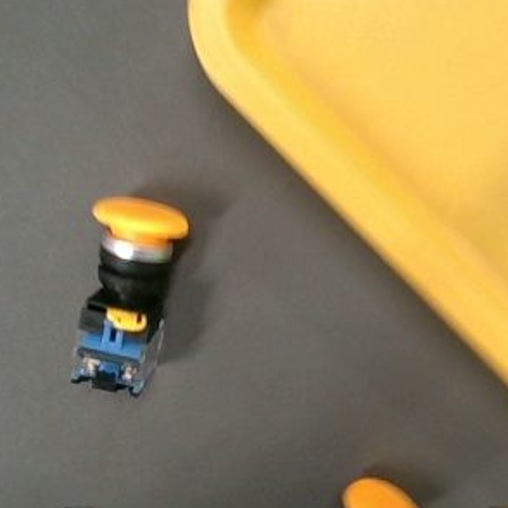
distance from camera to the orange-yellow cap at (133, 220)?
0.266 meters.
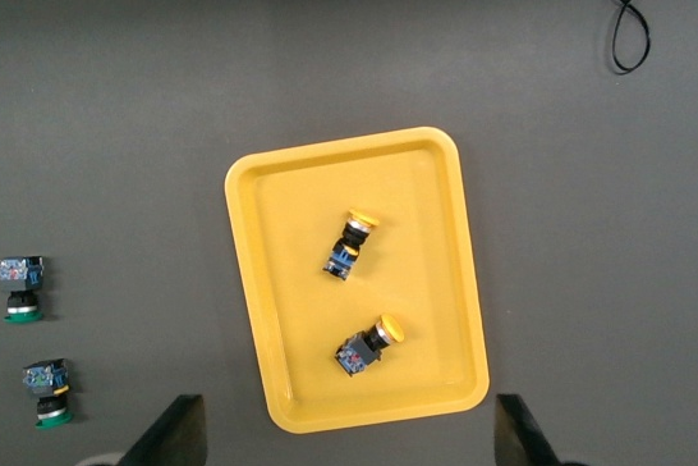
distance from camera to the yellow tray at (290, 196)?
0.585 meters.
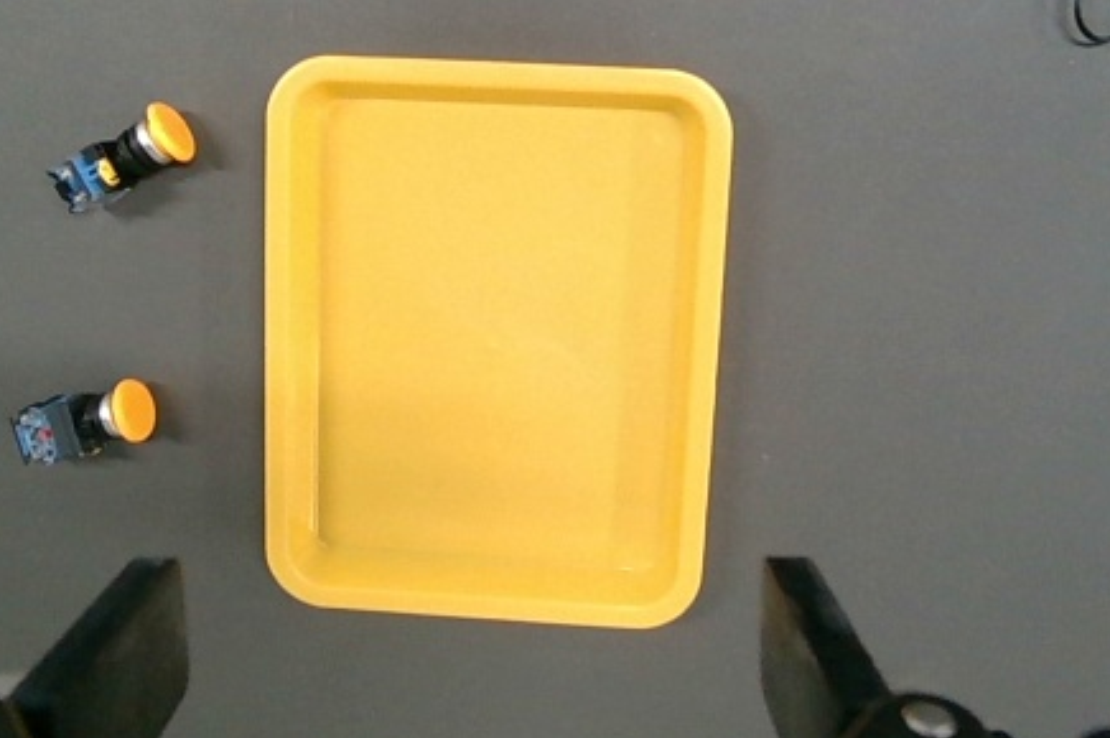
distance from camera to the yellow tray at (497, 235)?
0.593 meters.
